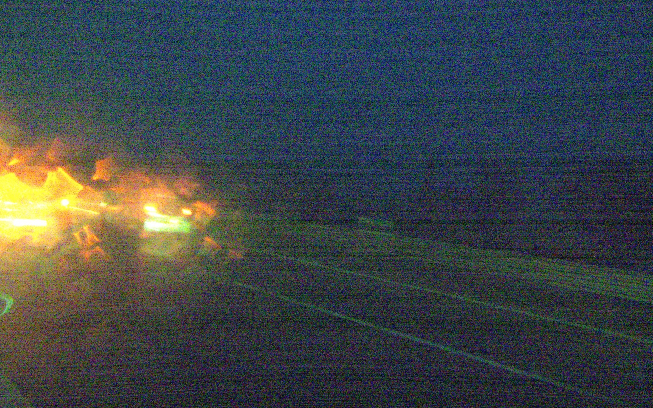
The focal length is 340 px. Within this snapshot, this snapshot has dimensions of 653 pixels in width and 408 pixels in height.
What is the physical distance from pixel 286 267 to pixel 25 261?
17.2 feet

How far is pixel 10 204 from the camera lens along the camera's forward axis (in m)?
5.72

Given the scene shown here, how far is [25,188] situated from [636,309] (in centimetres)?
1446

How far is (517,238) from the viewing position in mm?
13270

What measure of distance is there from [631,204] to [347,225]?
42735mm

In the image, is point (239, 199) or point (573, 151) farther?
point (239, 199)

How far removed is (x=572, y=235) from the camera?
12761 millimetres

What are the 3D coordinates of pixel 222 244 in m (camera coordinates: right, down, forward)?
(-3.61, 1.04, 11.48)

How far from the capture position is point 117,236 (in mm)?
10434

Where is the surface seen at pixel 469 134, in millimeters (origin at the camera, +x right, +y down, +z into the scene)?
(561, -302, 1335)

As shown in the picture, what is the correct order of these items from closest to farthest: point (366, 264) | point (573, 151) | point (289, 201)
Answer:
point (573, 151) < point (366, 264) < point (289, 201)

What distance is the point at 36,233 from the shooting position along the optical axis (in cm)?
601

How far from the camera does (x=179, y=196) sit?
34.5 feet

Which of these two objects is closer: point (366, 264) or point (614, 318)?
point (614, 318)

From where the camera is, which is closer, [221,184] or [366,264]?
[366,264]

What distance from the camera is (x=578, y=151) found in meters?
1.62

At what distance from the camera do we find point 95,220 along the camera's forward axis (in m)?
6.91

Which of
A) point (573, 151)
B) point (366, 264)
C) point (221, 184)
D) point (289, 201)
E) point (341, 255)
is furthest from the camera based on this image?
point (221, 184)

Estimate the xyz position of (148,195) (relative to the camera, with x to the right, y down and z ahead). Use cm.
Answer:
(-581, -56, 1089)

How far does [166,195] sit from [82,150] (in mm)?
31605

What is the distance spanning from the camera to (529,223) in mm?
12676

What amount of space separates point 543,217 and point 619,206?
4351cm

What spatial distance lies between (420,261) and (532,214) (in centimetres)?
460
